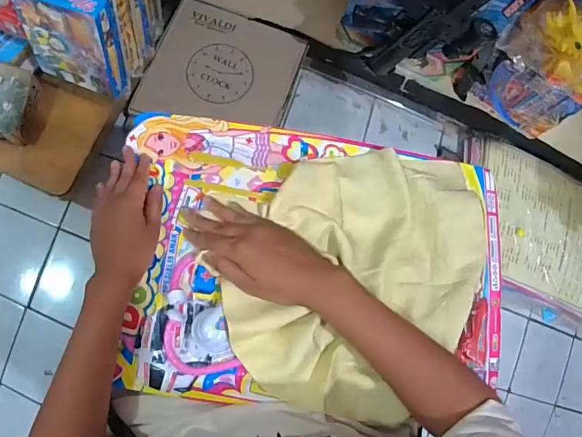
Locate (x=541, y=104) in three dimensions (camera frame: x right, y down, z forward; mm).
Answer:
(514, -220, 814)

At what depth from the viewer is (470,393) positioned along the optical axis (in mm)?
371

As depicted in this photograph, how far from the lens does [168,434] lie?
392 millimetres

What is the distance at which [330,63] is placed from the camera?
1124 mm

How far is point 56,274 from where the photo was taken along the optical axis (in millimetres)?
926

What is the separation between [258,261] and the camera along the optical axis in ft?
1.317

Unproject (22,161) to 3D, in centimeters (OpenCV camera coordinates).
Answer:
(-54.8, -12.0, 83.4)

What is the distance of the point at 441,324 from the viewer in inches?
18.31

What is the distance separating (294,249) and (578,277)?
1066 mm

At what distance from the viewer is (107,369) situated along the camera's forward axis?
37.8 cm

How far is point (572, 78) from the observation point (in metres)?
0.578

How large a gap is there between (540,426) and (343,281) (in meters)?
1.095

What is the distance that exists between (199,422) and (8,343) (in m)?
0.725

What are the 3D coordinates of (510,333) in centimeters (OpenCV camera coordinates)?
(59.4, 29.7, 111.1)

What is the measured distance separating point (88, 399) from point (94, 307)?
84 mm

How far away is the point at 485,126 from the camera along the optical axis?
3.949 feet
